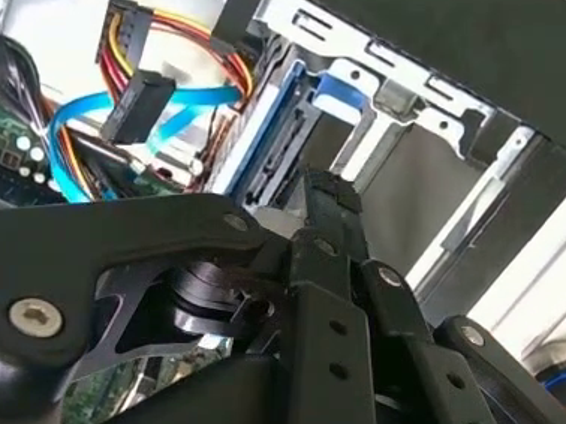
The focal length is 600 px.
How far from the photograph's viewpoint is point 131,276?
0.092 meters

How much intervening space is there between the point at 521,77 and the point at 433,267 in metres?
0.074

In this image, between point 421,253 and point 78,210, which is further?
point 421,253

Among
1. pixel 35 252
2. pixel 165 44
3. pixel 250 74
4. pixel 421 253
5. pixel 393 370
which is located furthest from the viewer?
pixel 165 44

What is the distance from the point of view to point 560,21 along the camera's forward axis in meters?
0.177

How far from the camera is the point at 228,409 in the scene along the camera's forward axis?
76mm

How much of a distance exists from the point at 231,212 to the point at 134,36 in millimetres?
119

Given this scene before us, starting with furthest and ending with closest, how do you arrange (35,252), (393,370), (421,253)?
(421,253)
(393,370)
(35,252)

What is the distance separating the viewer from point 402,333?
10.7 cm

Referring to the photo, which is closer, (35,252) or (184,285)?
(35,252)

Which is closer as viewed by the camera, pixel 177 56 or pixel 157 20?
pixel 157 20

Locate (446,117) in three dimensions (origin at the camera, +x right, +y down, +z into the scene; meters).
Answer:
(0.056, -0.032, 0.204)

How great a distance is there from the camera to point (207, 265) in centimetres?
10.5

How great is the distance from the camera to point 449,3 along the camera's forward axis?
0.569 ft

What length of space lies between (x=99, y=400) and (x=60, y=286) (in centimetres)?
39.7

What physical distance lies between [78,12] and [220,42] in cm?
19.5

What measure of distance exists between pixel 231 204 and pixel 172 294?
2.1 cm

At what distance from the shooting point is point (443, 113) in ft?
0.668

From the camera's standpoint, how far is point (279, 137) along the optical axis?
21.6 cm

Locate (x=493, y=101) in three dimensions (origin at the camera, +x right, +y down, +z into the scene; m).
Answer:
(0.065, -0.034, 0.186)

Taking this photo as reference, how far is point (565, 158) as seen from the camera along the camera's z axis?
0.195 m

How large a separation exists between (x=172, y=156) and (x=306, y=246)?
0.262 meters

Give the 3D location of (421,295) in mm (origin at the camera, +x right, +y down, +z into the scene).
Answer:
(52, 31, 221)
